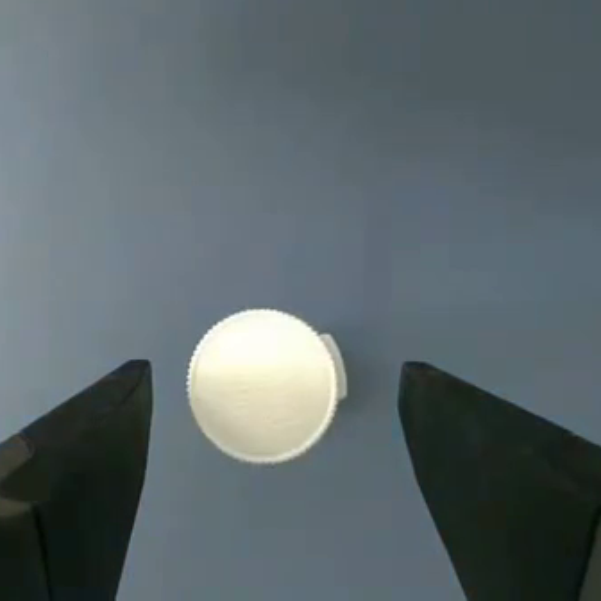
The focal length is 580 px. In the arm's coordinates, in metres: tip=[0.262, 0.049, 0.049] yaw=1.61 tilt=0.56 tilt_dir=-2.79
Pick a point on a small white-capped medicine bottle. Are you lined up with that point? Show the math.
Small white-capped medicine bottle: at (265, 387)
Going straight down, the gripper lands at: (278, 385)
Error right in the image: about 0.000 m
Error up in the image: about 0.000 m
Image right, in the arm's axes = (cos(yaw), sin(yaw)) = (cos(1.61), sin(1.61)) = (-0.039, 0.999)
Image up, in the arm's axes = (-sin(yaw), cos(yaw)) = (-0.999, -0.039)
Move = error right * image right + error up * image up = 0.000 * (-0.039, 0.999) + 0.000 * (-0.999, -0.039) = (0.000, 0.000) m
Target = tip + move = (0.262, 0.049) + (0.000, 0.000) = (0.262, 0.049) m
Distance to move = sqrt(0.000^2 + 0.000^2) = 0.000 m
Lined up (within 0.02 m)? 0.000 < 0.02, so yes
